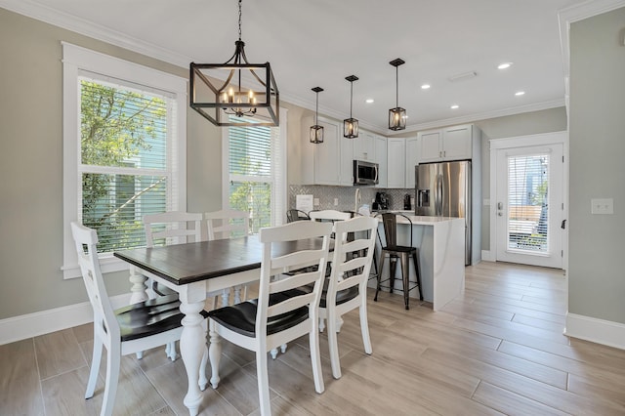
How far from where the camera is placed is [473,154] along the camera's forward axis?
16.5 ft

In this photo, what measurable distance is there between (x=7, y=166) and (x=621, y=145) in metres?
4.80

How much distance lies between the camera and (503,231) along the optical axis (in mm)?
5223

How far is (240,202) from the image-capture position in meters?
3.95

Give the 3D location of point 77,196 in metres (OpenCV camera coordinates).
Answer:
(-2.11, -0.10, 2.63)

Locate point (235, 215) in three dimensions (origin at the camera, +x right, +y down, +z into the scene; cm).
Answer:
(-77, 7, 296)

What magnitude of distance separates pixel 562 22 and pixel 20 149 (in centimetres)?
464

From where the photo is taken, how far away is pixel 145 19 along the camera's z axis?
2.55m

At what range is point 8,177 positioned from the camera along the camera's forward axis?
2312 millimetres

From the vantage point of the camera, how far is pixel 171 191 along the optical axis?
128 inches

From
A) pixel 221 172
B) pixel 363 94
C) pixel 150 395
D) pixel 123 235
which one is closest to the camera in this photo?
pixel 150 395

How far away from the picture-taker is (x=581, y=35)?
243 centimetres

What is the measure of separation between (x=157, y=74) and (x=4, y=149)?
146 centimetres

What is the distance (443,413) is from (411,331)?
0.99 m

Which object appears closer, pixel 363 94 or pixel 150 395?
pixel 150 395

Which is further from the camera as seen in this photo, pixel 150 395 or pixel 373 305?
pixel 373 305

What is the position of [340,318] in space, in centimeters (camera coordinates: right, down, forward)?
(24, 95, 251)

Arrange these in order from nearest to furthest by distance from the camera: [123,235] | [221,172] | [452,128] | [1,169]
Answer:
[1,169] < [123,235] < [221,172] < [452,128]

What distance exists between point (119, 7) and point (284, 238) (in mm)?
2509

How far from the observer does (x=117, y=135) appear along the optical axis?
9.52ft

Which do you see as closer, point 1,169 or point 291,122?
point 1,169

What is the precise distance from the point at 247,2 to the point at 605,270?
11.7 ft

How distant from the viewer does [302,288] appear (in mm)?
2246
